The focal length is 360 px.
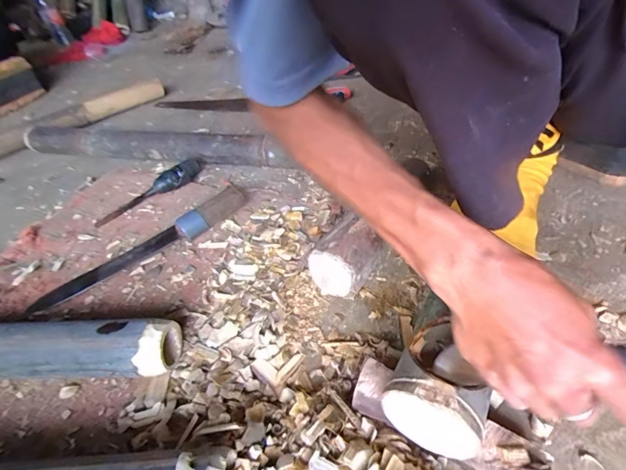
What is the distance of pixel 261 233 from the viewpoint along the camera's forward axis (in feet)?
1.75

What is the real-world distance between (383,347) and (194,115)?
72.5 cm

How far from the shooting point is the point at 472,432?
10.14 inches

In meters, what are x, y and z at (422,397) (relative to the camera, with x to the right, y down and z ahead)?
(0.080, 0.119, 0.264)

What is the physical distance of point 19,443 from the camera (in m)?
0.36

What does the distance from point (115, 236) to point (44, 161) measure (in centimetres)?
39.3

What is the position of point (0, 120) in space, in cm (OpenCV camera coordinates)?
(-93.5, -34.4, 108.3)

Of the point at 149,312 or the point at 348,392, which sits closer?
the point at 348,392

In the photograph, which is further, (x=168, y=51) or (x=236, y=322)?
(x=168, y=51)

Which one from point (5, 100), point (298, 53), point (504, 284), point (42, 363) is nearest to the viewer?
point (504, 284)

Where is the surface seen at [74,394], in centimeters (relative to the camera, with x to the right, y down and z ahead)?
(-25.6, 17.2, 38.8)

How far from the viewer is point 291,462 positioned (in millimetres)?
301

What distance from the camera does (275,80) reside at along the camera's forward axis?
0.26 m

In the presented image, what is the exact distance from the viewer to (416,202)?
24.3 cm

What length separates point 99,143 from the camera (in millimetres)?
744

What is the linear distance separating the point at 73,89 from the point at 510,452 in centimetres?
138.1

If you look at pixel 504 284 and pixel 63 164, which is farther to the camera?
pixel 63 164

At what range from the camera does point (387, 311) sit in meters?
0.44

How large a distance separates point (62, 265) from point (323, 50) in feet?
1.66

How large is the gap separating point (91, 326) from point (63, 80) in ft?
3.60

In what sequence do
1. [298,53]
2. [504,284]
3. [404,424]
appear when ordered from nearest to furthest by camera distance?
[504,284] < [298,53] < [404,424]

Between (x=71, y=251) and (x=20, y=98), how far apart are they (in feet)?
2.79

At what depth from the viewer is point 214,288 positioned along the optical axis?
0.47m
